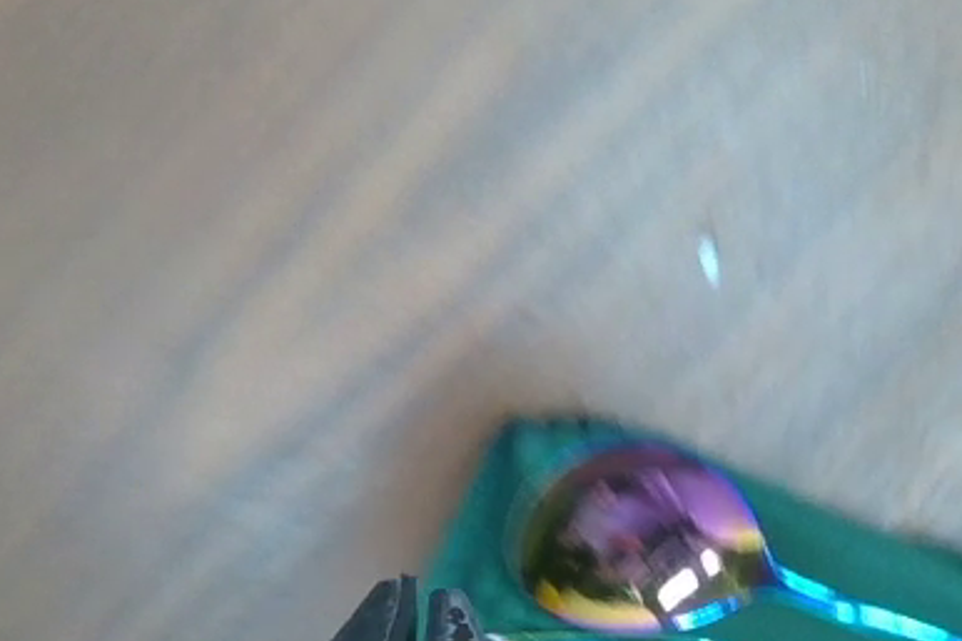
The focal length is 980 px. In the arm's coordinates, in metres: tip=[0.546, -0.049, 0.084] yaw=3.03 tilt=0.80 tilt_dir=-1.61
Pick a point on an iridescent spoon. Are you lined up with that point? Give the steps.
Iridescent spoon: pixel (644, 539)
Going straight down, the gripper lands at: (452, 553)
Gap right in the picture ≈ 0.036 m
Gap up in the picture ≈ 0.008 m
Picture right, in the arm's axes = (cos(yaw), sin(yaw)) = (cos(3.03), sin(3.03)) = (-0.994, 0.111)
Picture up, in the arm's axes = (-sin(yaw), cos(yaw)) = (-0.111, -0.994)
Move = gap right × picture right + gap up × picture up = 0.036 × (-0.994, 0.111) + 0.008 × (-0.111, -0.994) = (-0.037, -0.004) m
Goal = tip + move = (0.546, -0.049) + (-0.037, -0.004) = (0.509, -0.053) m
Length of the move = √((-0.037)² + (-0.004)²) = 0.037 m
Lined up (within 0.02 m)? 0.037 ≥ 0.02, so no
